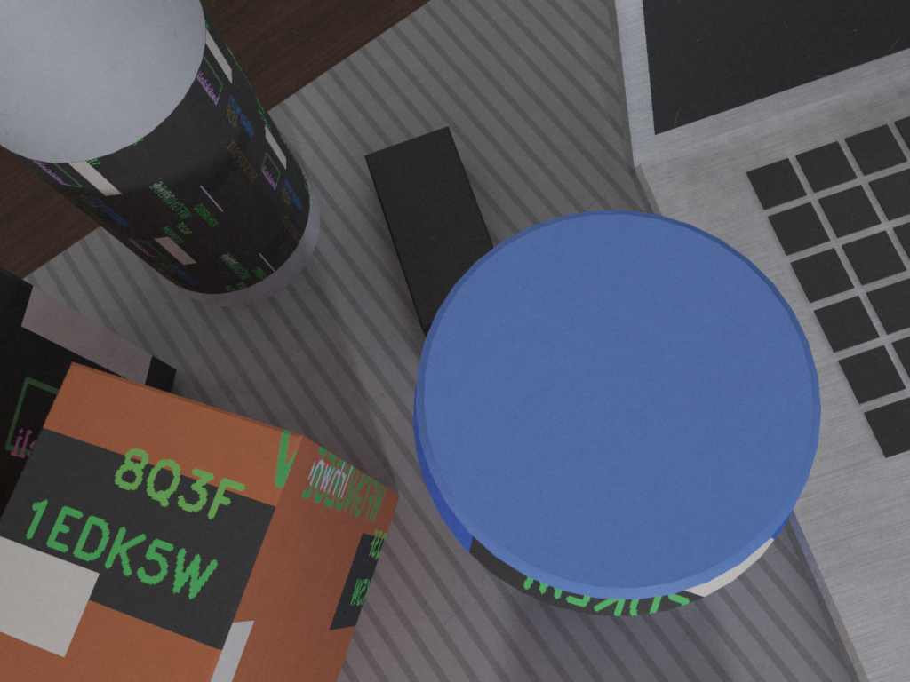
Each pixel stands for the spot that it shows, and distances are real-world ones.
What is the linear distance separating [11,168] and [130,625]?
1.284 m

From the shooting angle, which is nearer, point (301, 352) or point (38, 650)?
point (38, 650)

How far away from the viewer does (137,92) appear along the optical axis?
20.3cm

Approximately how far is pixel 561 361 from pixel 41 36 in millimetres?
136

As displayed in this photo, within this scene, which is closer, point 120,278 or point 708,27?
point 708,27

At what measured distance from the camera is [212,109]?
230 mm

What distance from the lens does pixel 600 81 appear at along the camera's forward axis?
33.5cm

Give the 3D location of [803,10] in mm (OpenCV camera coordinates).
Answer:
(119, -113, 282)

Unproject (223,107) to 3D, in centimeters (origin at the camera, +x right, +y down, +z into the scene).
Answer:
(-6.6, -6.7, 23.5)

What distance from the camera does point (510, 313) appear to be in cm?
16.9

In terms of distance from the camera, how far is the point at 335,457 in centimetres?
20.7

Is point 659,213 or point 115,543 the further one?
point 659,213

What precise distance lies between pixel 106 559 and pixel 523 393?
96 millimetres

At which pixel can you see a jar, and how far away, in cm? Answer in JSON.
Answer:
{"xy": [616, 412], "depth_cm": 16.1}

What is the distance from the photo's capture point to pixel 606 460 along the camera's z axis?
158mm

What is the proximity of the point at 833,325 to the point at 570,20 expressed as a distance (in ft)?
0.539

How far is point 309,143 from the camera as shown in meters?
0.342

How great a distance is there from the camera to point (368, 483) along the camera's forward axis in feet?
0.809
